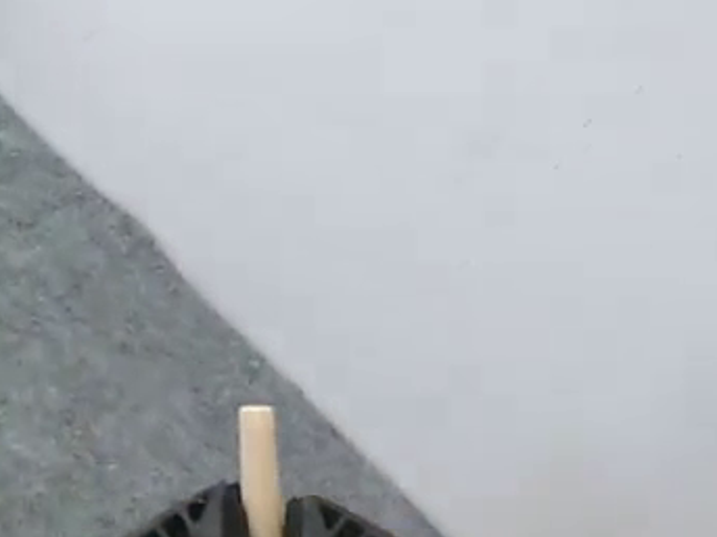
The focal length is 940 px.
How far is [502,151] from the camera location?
12.86 inches

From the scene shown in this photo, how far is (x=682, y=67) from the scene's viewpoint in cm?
28.4

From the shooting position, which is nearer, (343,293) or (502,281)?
(502,281)

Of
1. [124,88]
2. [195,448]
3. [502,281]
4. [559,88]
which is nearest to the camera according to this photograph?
[559,88]

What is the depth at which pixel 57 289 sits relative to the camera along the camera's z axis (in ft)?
1.30

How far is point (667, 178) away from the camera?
30.0 centimetres

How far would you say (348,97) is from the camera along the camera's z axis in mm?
353

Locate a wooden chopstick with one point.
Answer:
(260,456)

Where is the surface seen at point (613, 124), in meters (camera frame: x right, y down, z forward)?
(0.080, -0.045, 0.302)

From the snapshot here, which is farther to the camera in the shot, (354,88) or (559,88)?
(354,88)

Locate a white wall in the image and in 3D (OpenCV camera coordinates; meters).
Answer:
[588,141], at (0.074, -0.041, 0.309)

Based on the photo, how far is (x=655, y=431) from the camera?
33.7cm

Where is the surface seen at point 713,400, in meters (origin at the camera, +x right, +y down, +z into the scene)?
(0.120, 0.045, 0.320)

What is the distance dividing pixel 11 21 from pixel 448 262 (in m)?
0.23

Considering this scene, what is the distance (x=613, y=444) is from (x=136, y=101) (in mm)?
244

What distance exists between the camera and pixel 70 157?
45.0 centimetres

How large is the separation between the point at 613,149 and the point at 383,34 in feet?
0.29

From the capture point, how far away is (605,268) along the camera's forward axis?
0.32 metres

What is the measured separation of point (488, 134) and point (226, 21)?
0.378 feet
